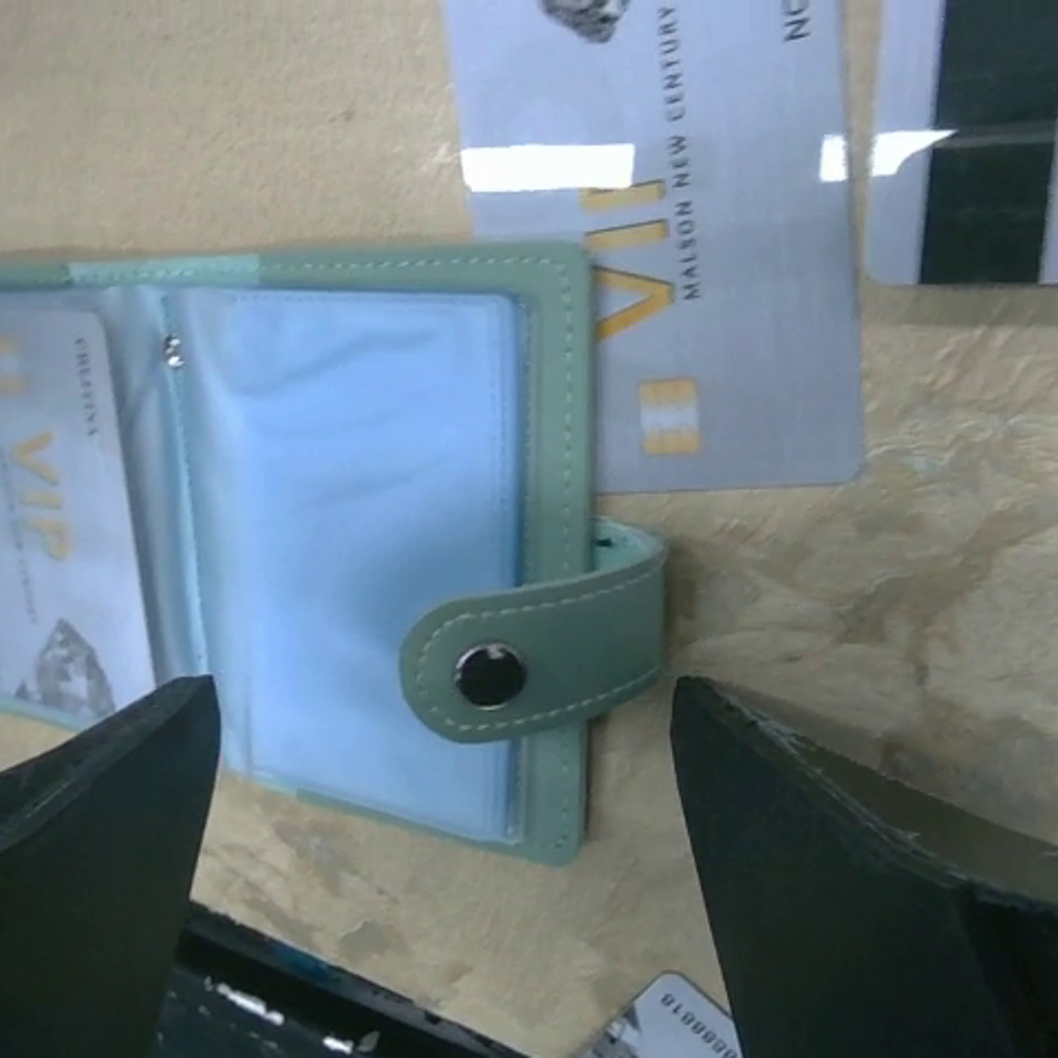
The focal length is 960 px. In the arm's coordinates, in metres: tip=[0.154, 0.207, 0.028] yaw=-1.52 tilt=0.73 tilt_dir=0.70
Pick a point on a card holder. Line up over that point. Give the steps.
Card holder: pixel (560, 441)
Spot straight below the gripper: (503, 664)
Error right in the image ≈ 0.011 m
Error up in the image ≈ 0.040 m
Image right, in the arm's axes = (cos(yaw), sin(yaw)) = (cos(-1.52), sin(-1.52)) = (0.051, -0.999)
Image up, in the arm's axes = (-sin(yaw), cos(yaw)) = (0.999, 0.051)
Move = error right * image right + error up * image up = 0.011 * (0.051, -0.999) + 0.040 * (0.999, 0.051) = (0.041, -0.009) m
Target = tip + move = (0.154, 0.207) + (0.041, -0.009) = (0.195, 0.198) m
Length of the move = sqrt(0.041^2 + (-0.009)^2) = 0.042 m
Lined up before the move (within 0.02 m)? 0.042 >= 0.02, so no
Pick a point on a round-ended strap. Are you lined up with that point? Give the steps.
Round-ended strap: pixel (538, 651)
Spot straight below the gripper: (503, 664)
Error right in the image ≈ 0.019 m
Error up in the image ≈ 0.016 m
Image right, in the arm's axes = (cos(yaw), sin(yaw)) = (cos(-1.52), sin(-1.52)) = (0.051, -0.999)
Image up, in the arm's axes = (-sin(yaw), cos(yaw)) = (0.999, 0.051)
Move = error right * image right + error up * image up = 0.019 * (0.051, -0.999) + 0.016 * (0.999, 0.051) = (0.017, -0.018) m
Target = tip + move = (0.154, 0.207) + (0.017, -0.018) = (0.171, 0.189) m
Length of the move = sqrt(0.017^2 + (-0.018)^2) = 0.025 m
Lined up (within 0.02 m)? 0.025 >= 0.02, so no
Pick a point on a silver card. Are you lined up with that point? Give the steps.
Silver card: pixel (31, 530)
Spot straight below the gripper: (503, 664)
Error right in the image ≈ -0.099 m
Error up in the image ≈ 0.016 m
Image right, in the arm's axes = (cos(yaw), sin(yaw)) = (cos(-1.52), sin(-1.52)) = (0.051, -0.999)
Image up, in the arm's axes = (-sin(yaw), cos(yaw)) = (0.999, 0.051)
Move = error right * image right + error up * image up = -0.099 * (0.051, -0.999) + 0.016 * (0.999, 0.051) = (0.011, 0.100) m
Target = tip + move = (0.154, 0.207) + (0.011, 0.100) = (0.165, 0.307) m
Length of the move = sqrt(0.011^2 + 0.100^2) = 0.101 m
Lined up (within 0.02 m)? 0.101 >= 0.02, so no
